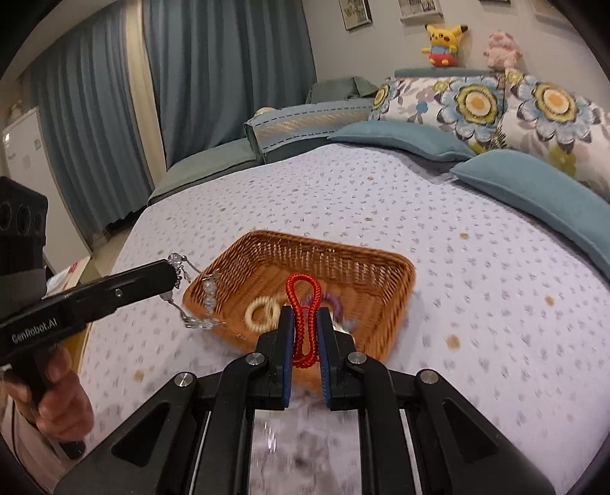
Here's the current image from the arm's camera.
which one is more distant the surface at (277, 163) or the surface at (467, 135)
Answer: The surface at (277, 163).
The surface at (342, 104) is how far from the camera?
Answer: 107.7cm.
Please report the distance between the lens and the surface at (200, 356).
Answer: 28.3cm.
What's the z-distance of the surface at (191, 379) from the camera?
Answer: 6.5cm.
What is the depth value of the surface at (377, 64)?
Answer: 114.8cm.
At what distance from the camera does the surface at (154, 376) appear?
Answer: 25.2cm.
Taking depth into account, what's the distance between the surface at (154, 376) and the surface at (191, 379)?
Answer: 29.0cm.
